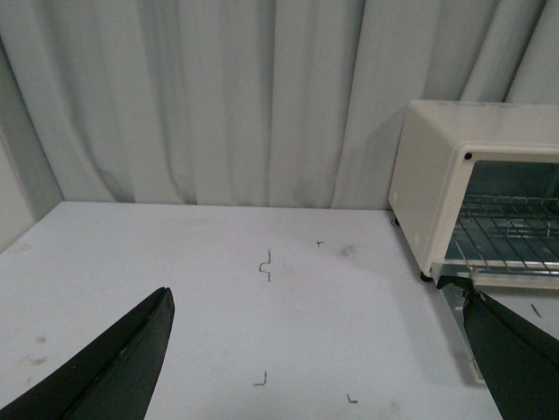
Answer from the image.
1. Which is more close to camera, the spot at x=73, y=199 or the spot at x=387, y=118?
the spot at x=387, y=118
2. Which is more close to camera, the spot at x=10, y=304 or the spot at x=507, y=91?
the spot at x=10, y=304
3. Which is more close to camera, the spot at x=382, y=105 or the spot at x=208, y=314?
the spot at x=208, y=314
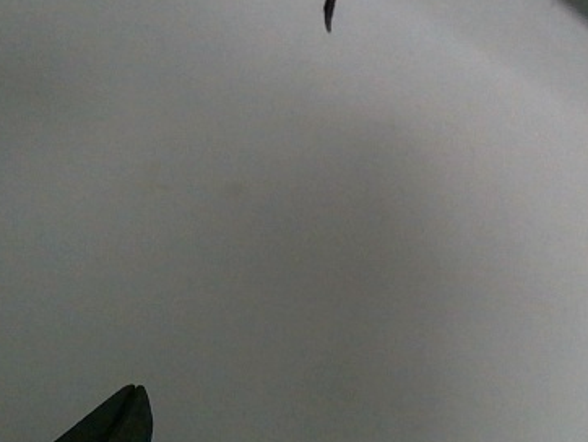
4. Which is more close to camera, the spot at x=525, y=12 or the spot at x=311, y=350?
the spot at x=311, y=350
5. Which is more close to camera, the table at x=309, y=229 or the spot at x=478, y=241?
the table at x=309, y=229
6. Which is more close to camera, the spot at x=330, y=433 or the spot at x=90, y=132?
the spot at x=90, y=132
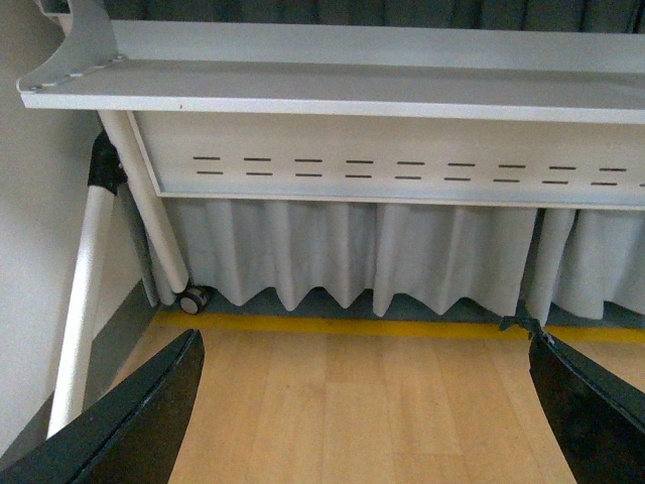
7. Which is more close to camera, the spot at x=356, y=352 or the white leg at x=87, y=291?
the white leg at x=87, y=291
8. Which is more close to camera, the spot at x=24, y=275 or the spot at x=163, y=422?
the spot at x=163, y=422
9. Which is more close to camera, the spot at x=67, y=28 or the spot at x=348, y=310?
the spot at x=67, y=28
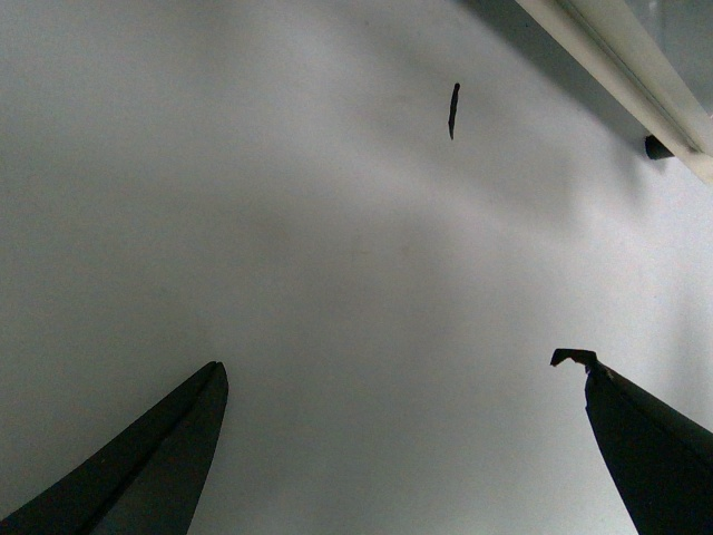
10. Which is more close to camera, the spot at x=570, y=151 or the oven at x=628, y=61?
the oven at x=628, y=61
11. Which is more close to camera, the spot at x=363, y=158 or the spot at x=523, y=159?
the spot at x=363, y=158
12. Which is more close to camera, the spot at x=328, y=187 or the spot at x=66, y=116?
the spot at x=66, y=116
